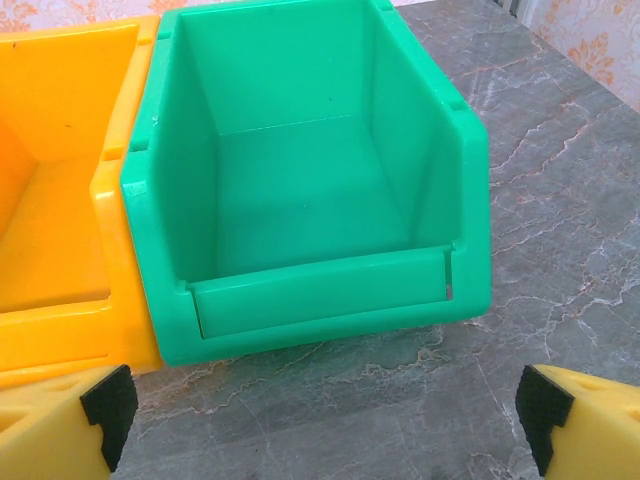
Query: What's the camera depth reading for the green plastic bin @ (x=320, y=300), in meters? A rough figure will do. Number only.
Result: 0.14
Query: If you measured straight from the green plastic bin @ (x=320, y=300) to the spot at pixel (x=53, y=257) with a ruler, what would you get, in meters? A rough figure will do. Number only.
Result: 0.16
Query: Depth to the spot at pixel (x=53, y=257), please. Use meters. A rough figure will do. Number only.
Result: 0.21
Query: So which is further, the spot at pixel (x=330, y=171) or the spot at pixel (x=45, y=443)?
Result: spot at pixel (x=330, y=171)
Query: Find the distance between the spot at pixel (x=197, y=296) and the camera. Use meters. A rough figure will do. Number only.
Result: 0.13
Query: Depth estimate for the spot at pixel (x=123, y=393), please. Use meters. A rough figure will do. Number only.
Result: 0.09
Query: How far off is the spot at pixel (x=134, y=428) from whoever took this picture, in meters? A rough figure will do. Number only.
Result: 0.15
Query: What's the straight distance from the spot at pixel (x=45, y=443) over to the spot at pixel (x=330, y=171), in meters? A rough figure will do. Number only.
Result: 0.19
